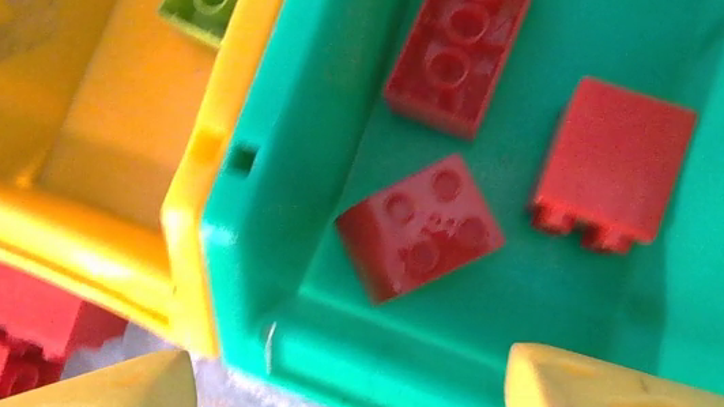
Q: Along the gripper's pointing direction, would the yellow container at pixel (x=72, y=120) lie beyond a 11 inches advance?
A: No
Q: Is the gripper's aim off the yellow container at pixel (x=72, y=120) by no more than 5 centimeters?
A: No
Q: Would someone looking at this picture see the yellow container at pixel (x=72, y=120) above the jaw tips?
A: Yes
